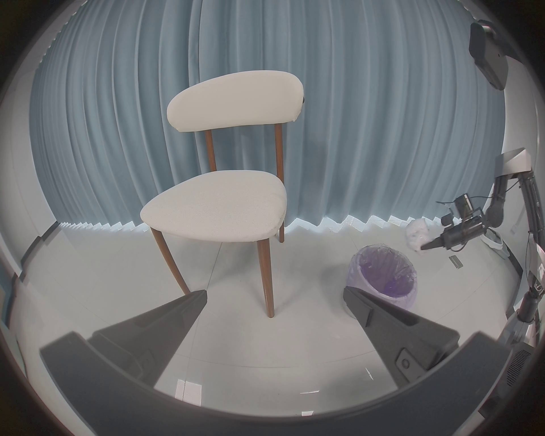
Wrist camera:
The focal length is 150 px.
Give the depth of point (350, 225) relative to the camera. -> Approximately 0.96 m.
What distance separates point (225, 270) from the camera? -> Approximately 0.69 m.
how far away is point (228, 157) from the camera in this shot -> Approximately 0.70 m.
Checking: how far is point (306, 211) from my camera right now? -> Approximately 0.92 m.
